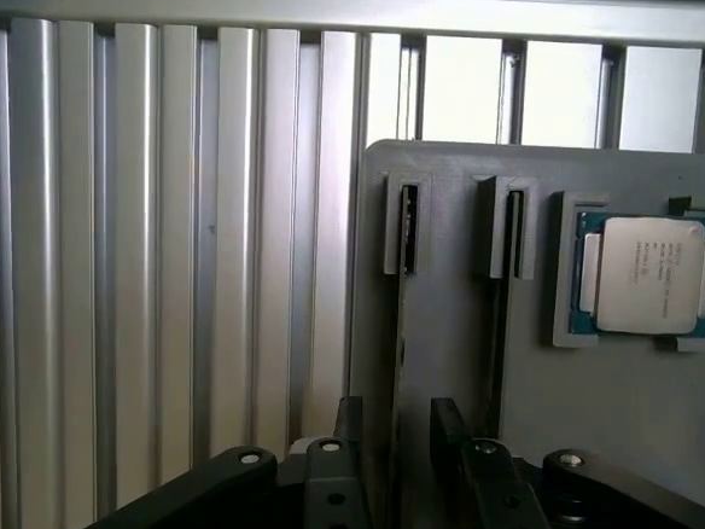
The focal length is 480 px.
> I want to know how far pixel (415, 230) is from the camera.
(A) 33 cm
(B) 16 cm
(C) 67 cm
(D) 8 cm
(B) 16 cm
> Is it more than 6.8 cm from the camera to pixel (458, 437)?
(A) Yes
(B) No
(A) Yes
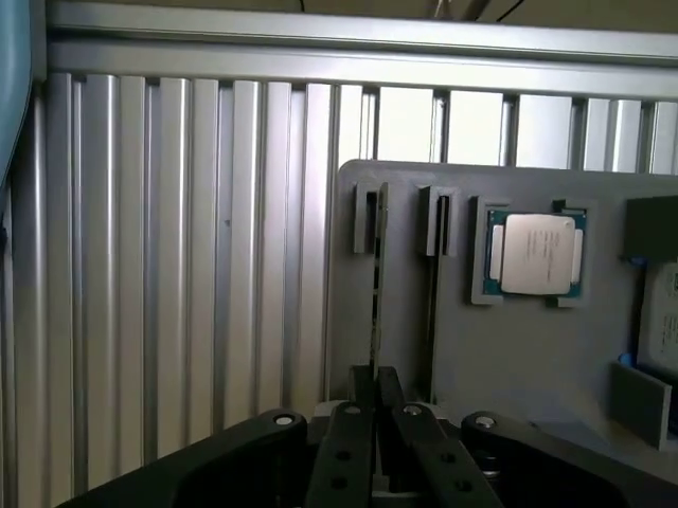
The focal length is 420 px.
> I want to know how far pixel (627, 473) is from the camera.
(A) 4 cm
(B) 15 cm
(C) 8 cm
(C) 8 cm
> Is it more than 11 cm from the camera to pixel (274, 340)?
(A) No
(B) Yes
(B) Yes
